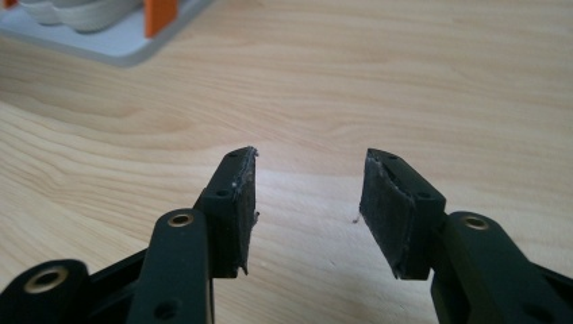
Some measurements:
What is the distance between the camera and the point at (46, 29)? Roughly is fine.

~30 centimeters.

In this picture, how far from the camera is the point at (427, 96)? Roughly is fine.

~19 centimeters.

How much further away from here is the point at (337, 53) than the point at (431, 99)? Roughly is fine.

~4 centimeters.

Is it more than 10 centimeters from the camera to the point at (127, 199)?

Yep.

